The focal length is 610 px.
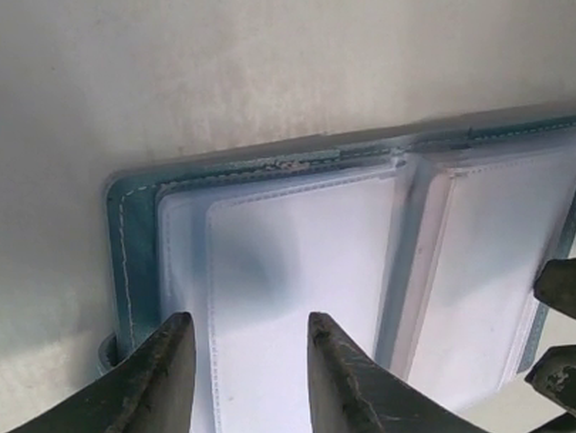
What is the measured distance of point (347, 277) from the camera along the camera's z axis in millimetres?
167

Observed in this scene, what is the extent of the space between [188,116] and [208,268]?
35 mm

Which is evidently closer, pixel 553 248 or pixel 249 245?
pixel 249 245

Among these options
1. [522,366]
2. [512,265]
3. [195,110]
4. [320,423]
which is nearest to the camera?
[320,423]

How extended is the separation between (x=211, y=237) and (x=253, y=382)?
47 mm

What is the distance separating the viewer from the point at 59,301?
0.451 ft

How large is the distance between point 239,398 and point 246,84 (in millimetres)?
83

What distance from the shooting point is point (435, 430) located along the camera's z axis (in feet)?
0.253

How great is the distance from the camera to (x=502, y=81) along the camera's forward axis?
176 mm

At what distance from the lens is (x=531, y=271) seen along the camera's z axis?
205 millimetres

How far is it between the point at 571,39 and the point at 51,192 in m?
0.149

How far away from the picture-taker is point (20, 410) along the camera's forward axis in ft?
0.474

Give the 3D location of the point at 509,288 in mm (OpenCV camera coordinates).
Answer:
(72, 24, 202)

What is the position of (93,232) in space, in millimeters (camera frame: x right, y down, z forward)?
(-44, 4, 134)

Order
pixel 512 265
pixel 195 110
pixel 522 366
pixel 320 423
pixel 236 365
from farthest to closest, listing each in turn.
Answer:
1. pixel 522 366
2. pixel 512 265
3. pixel 236 365
4. pixel 195 110
5. pixel 320 423

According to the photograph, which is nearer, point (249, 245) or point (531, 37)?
point (249, 245)

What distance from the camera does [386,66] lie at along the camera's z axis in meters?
0.155

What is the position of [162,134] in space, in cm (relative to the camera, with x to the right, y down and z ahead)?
(-2.7, -1.8, 13.3)

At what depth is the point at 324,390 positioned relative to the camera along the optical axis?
0.348 ft

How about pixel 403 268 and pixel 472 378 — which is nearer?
pixel 403 268

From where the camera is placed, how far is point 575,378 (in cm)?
16.0

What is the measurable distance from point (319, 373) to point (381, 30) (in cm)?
8.3
